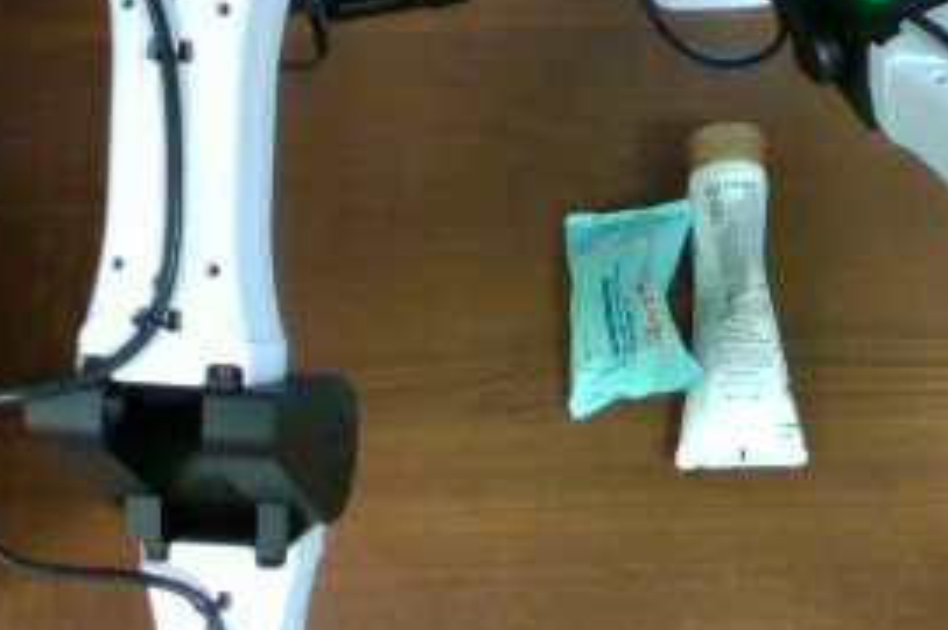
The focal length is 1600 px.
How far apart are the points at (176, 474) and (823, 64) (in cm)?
33.4
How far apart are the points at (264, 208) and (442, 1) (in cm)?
20.0
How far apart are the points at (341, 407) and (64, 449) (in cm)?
11.3
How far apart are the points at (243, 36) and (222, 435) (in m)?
0.143
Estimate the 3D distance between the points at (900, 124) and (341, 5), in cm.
26.5
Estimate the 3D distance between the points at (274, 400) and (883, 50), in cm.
30.4
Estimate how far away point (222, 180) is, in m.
0.570
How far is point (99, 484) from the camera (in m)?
0.619
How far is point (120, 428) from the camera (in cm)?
63.1
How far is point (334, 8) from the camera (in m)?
0.746
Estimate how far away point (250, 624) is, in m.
0.648
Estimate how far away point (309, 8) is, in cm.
73.9
